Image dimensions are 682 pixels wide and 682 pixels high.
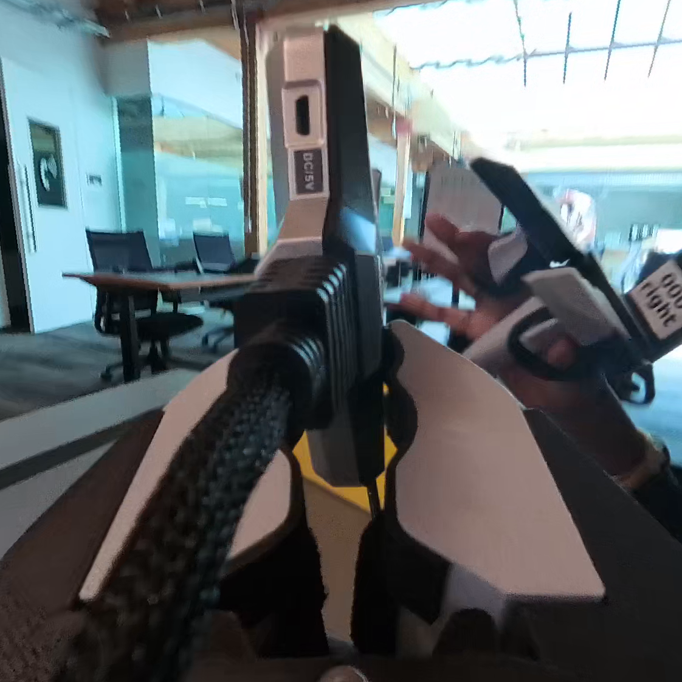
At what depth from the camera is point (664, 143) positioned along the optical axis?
16.359 feet

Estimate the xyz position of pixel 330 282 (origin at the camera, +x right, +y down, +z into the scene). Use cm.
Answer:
(-0.1, -1.0, 8.4)

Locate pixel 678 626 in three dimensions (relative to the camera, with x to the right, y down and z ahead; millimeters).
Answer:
(41, 35, 57)

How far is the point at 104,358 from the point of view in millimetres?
3895

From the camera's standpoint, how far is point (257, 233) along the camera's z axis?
16.449ft

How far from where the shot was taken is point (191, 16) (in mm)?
4901

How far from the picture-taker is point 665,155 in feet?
16.448

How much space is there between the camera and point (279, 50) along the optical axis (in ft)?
0.306

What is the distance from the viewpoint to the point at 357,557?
0.416 meters

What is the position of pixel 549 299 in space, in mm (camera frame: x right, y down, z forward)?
(89, -17, 207)

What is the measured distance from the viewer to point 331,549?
1.400 ft

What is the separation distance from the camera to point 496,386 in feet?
0.326
